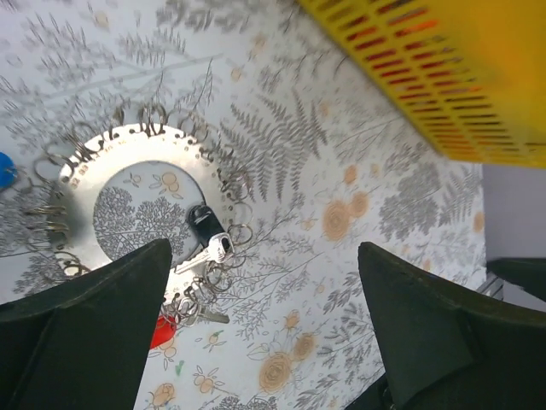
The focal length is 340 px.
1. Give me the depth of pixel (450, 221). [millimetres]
Approximately 529 millimetres
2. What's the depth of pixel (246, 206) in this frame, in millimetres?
Approximately 305 millimetres
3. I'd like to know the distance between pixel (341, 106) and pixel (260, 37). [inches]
Approximately 4.6 inches
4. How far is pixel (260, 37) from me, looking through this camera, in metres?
Approximately 0.301 metres
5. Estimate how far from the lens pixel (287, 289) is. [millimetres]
Approximately 342 millimetres
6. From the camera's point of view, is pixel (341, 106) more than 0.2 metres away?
Yes
